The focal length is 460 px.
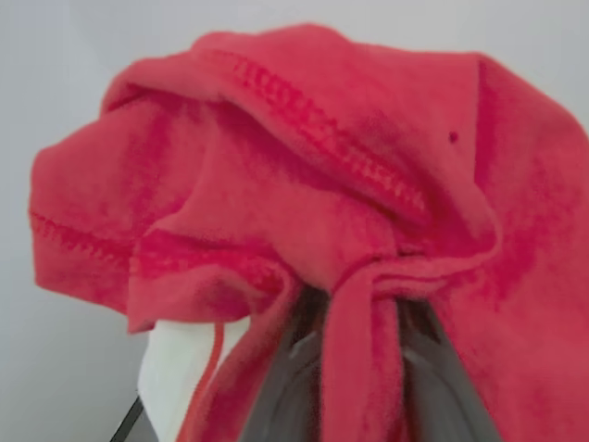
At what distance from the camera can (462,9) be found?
1.197 feet

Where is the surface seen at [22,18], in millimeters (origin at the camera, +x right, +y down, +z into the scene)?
(-254, -190, 454)

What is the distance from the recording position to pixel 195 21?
491 millimetres

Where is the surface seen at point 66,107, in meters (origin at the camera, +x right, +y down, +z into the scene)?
(-0.232, -0.117, 0.498)

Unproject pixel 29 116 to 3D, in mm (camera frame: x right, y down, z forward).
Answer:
(-258, -103, 479)

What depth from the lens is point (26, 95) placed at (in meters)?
0.473

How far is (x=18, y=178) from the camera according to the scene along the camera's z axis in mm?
491

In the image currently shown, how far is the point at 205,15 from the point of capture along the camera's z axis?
1.572 feet

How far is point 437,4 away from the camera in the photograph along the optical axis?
37.1 centimetres

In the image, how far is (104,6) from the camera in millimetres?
485

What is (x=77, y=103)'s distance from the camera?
50.4cm

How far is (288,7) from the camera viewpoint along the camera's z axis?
17.08 inches
